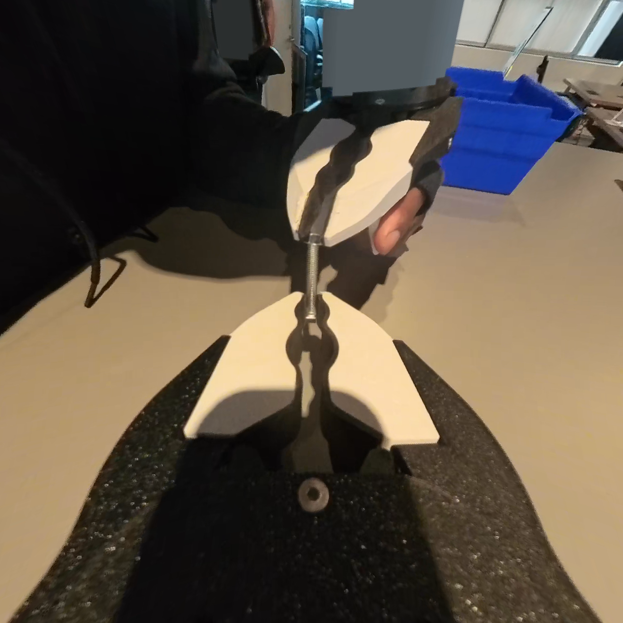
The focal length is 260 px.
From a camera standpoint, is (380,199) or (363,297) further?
(363,297)

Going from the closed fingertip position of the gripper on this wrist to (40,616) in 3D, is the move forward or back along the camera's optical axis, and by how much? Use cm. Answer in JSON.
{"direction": "back", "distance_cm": 10.5}

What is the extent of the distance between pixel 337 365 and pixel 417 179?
0.388 ft

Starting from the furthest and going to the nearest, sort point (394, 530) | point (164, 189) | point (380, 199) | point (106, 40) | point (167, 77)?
point (164, 189)
point (167, 77)
point (106, 40)
point (380, 199)
point (394, 530)

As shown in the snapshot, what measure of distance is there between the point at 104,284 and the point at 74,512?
0.170m

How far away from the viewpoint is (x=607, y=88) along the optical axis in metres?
3.117

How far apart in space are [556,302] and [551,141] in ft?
0.702

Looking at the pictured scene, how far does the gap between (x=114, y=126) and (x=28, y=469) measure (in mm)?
252

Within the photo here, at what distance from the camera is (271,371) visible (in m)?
0.079

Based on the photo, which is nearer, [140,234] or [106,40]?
[106,40]

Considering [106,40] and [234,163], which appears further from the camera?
[234,163]

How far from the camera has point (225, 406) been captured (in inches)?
2.70

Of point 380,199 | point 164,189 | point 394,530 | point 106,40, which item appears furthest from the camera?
point 164,189

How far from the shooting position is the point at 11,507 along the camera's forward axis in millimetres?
132

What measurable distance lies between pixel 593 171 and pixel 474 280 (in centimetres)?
43.4

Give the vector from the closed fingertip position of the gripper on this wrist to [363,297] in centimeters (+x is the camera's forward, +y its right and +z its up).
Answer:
(9.4, 4.8, 0.2)

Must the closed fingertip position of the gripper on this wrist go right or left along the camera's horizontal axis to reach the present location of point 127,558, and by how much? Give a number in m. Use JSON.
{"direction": "left", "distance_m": 0.028}

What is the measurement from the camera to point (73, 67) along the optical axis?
177 millimetres

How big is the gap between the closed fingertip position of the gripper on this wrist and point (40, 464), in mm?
177

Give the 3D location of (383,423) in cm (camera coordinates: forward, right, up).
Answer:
(6.5, 1.8, -2.8)

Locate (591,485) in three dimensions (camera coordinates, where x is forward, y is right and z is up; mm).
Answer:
(154, 164, -102)

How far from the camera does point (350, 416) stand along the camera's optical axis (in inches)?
2.61

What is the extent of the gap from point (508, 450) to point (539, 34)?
693.4 cm

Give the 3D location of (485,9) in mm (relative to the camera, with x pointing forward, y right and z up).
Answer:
(4301, 2870, 4963)

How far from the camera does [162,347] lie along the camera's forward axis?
0.635 ft

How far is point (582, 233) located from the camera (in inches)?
12.88

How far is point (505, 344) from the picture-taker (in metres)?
0.214
